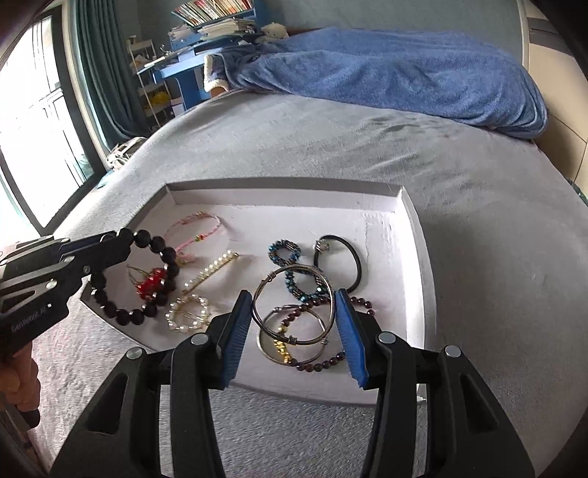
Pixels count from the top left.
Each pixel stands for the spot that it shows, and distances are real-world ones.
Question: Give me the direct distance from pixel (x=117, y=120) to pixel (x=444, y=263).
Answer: Approximately 82 inches.

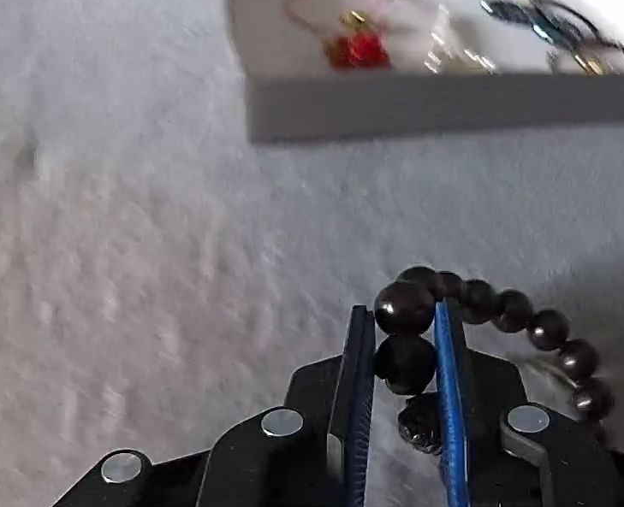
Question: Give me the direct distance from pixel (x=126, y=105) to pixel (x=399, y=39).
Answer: Approximately 6 inches.

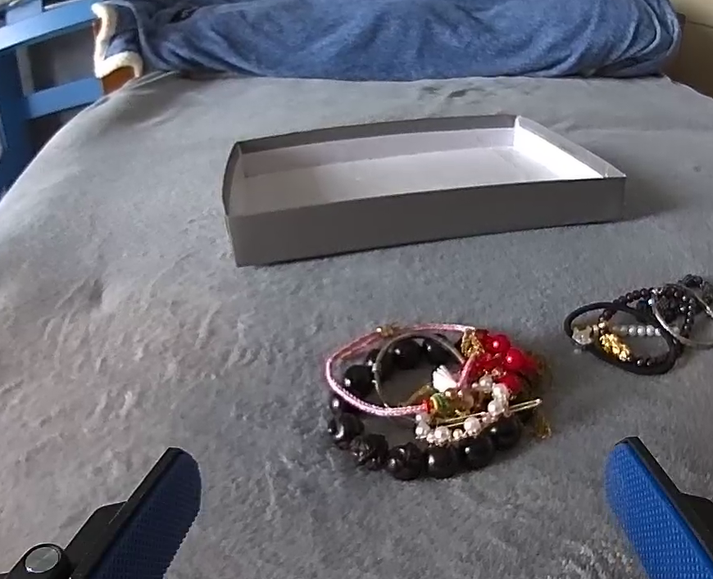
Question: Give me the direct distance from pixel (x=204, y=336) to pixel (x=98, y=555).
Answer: Approximately 8 inches.

